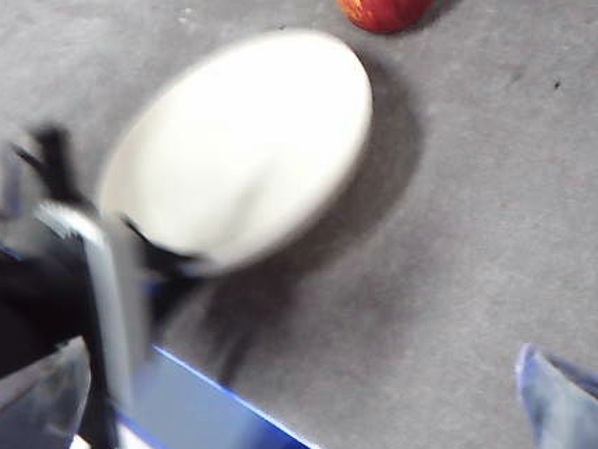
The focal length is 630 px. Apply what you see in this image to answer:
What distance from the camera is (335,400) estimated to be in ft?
1.156

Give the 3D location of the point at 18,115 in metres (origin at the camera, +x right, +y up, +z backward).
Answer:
(-0.257, 0.100, -0.586)

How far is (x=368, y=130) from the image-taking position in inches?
16.39

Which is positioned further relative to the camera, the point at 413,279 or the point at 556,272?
the point at 413,279

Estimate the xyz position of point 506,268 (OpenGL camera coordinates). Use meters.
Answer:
(0.114, -0.024, -0.343)

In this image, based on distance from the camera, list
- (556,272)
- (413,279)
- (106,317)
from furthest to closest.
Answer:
1. (413,279)
2. (556,272)
3. (106,317)

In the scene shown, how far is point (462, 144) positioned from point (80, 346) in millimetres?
307

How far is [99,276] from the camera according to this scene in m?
0.243

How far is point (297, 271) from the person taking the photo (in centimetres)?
39.7

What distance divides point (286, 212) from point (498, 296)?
0.453 feet

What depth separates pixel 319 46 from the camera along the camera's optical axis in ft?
1.418

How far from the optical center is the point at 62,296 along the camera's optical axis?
0.260 m

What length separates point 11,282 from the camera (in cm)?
26.4

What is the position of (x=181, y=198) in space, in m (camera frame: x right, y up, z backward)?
(-0.084, 0.019, -0.453)

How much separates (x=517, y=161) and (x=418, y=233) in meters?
0.071

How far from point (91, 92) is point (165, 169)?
5.46 inches

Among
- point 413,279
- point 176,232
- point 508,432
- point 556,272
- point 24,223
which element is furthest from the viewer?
point 176,232

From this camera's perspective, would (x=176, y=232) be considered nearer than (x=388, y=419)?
No

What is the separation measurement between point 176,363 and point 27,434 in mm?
317

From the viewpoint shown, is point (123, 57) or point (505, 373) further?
point (123, 57)

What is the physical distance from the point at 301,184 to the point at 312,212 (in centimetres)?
2.9

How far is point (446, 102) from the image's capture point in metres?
0.403

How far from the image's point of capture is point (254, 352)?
386 mm
